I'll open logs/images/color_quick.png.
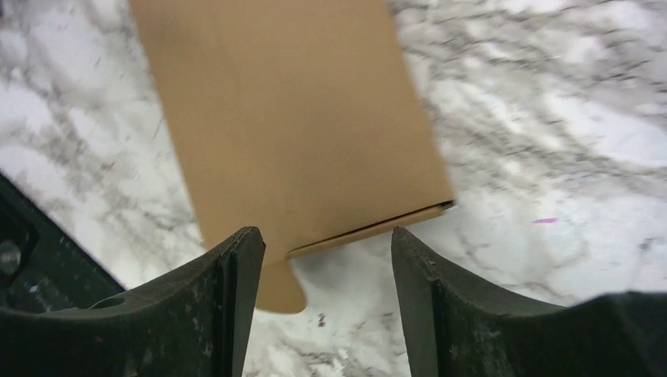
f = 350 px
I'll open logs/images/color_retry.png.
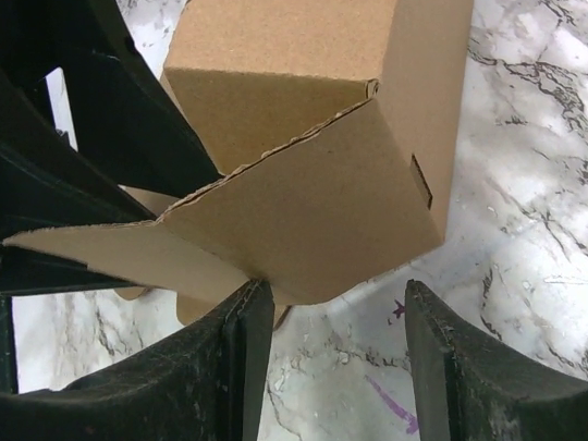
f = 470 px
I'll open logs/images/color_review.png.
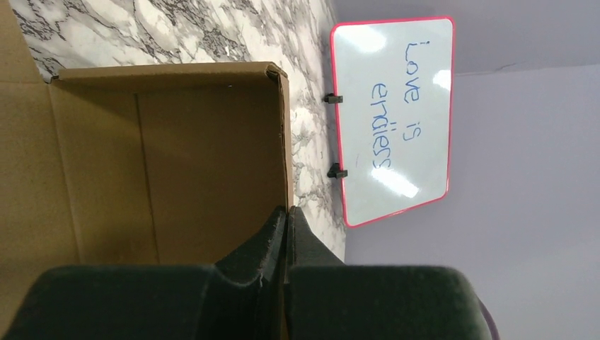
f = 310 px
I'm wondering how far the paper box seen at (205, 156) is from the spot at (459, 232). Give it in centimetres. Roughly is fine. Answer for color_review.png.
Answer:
78 cm or so.
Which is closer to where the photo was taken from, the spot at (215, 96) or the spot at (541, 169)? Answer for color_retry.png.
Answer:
That's the spot at (215, 96).
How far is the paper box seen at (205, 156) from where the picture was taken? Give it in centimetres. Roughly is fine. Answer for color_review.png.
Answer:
Approximately 18 cm.
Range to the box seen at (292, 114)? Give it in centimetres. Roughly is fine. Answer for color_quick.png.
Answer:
Maybe 19 cm.
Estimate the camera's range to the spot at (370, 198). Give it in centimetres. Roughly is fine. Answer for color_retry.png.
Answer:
12 cm from the camera.
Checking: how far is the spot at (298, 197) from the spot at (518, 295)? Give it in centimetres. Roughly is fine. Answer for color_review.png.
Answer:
Estimated: 63 cm.
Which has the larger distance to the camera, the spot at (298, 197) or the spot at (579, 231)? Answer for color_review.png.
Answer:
Farther: the spot at (579, 231)
